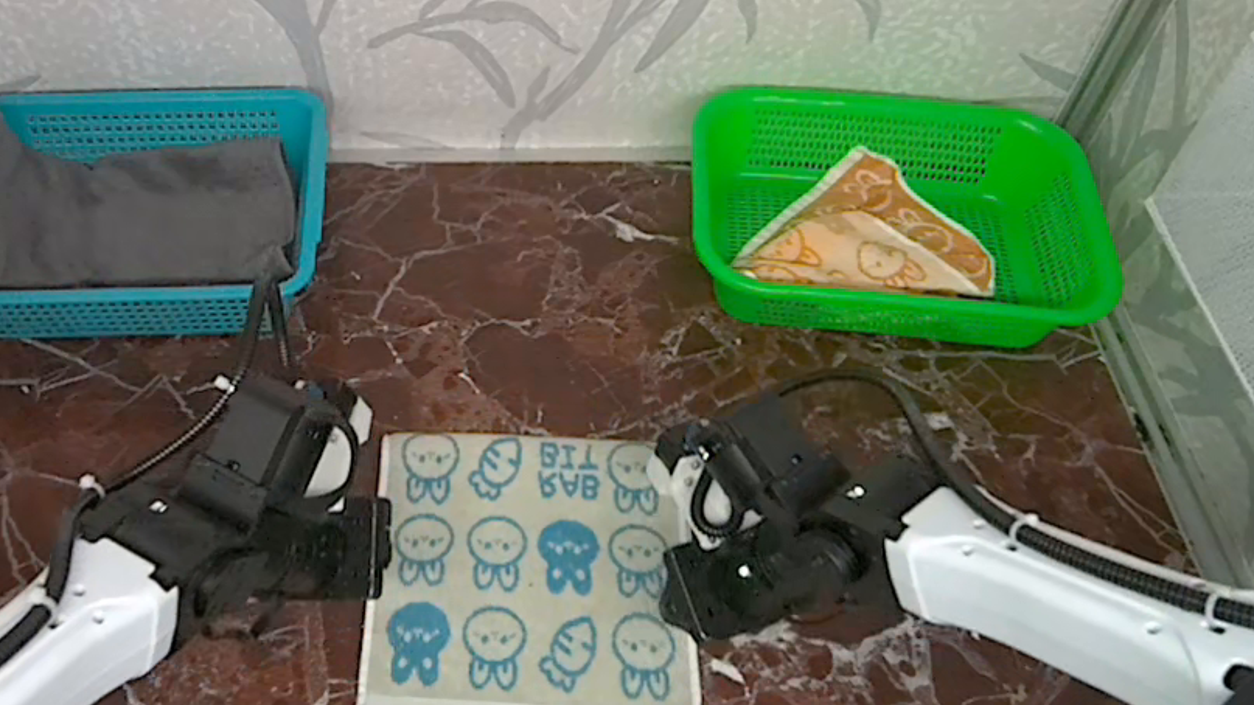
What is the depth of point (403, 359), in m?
1.080
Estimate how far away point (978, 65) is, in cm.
120.4
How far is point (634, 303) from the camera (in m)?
1.120
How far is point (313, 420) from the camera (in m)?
0.674
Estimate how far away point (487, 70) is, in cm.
120.2
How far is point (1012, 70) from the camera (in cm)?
120.6
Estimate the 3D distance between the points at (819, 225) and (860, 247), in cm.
4.5
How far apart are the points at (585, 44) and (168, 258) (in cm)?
47.3
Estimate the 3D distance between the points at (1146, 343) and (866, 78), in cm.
38.2
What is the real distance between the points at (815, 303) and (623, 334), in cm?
17.8
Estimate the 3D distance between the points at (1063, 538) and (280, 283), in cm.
64.8
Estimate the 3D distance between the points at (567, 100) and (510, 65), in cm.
7.8
